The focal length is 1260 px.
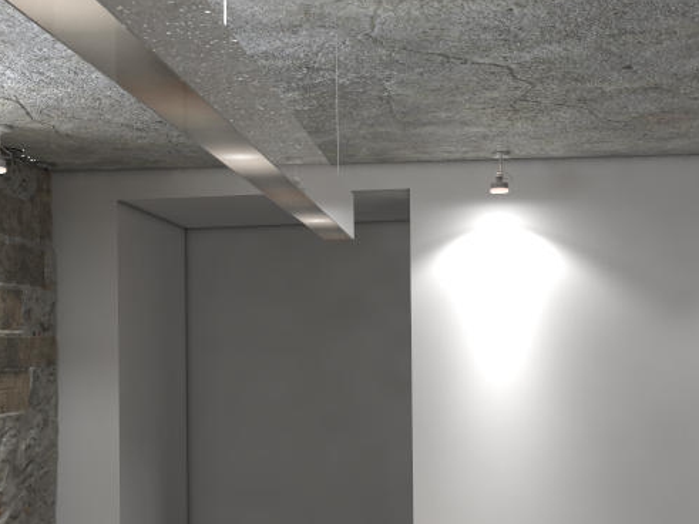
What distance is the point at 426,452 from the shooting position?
5390 millimetres

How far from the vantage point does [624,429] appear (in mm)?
5321

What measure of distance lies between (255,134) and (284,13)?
140 cm

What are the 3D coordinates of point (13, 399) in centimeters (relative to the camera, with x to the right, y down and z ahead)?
(-135, 55, 502)

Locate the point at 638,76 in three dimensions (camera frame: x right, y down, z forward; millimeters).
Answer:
(854, -547, 3789)

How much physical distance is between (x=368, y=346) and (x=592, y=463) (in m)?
1.80

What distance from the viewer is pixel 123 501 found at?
5551mm

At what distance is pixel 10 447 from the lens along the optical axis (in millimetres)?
4937

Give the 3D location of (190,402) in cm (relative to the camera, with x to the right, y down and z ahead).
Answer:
(-87, 77, 688)

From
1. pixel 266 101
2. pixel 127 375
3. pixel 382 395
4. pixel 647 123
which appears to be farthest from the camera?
pixel 382 395

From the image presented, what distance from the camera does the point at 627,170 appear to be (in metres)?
5.39

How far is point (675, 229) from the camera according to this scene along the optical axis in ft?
17.6

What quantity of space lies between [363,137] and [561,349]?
1.30 m

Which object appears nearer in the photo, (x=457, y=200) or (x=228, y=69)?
(x=228, y=69)

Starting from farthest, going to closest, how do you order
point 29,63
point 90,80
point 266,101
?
point 90,80 > point 29,63 > point 266,101

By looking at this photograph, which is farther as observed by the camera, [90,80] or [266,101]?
[90,80]

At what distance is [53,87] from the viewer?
12.6ft

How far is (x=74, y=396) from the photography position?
218 inches

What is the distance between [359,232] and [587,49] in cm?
349

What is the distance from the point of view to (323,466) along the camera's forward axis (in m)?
6.79

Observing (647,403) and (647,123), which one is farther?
(647,403)

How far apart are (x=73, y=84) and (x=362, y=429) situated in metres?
3.43

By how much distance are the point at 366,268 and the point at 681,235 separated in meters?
1.98
